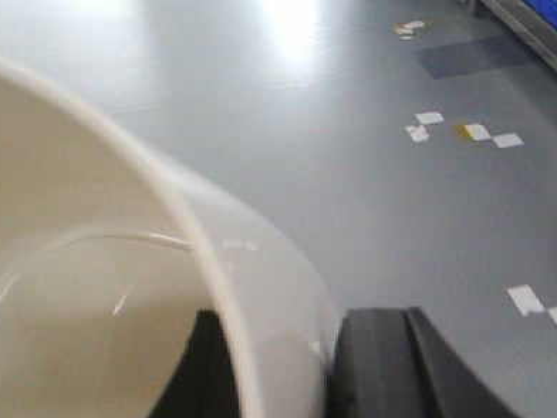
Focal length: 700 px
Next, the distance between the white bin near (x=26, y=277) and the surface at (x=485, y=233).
Approx. 1.39 metres.

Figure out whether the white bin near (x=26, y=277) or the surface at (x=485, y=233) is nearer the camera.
The white bin near (x=26, y=277).

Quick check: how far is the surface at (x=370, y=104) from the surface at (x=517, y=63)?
Approx. 0.47 metres.

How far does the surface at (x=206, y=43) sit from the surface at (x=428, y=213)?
Approx. 0.99 metres.

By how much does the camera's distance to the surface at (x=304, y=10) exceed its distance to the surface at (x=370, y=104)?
Approx. 0.42 metres.

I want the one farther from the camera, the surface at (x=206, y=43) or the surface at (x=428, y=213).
The surface at (x=206, y=43).

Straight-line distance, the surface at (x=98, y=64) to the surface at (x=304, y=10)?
Approx. 0.68 metres.

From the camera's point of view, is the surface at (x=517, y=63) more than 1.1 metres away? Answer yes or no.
Yes.

